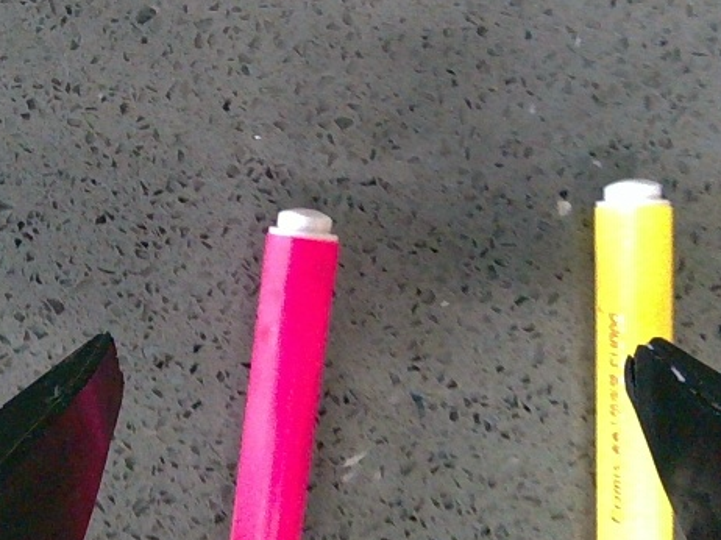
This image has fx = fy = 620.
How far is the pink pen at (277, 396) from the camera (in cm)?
13.1
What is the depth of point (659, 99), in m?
0.139
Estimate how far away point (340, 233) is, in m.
0.139
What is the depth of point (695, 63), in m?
0.140
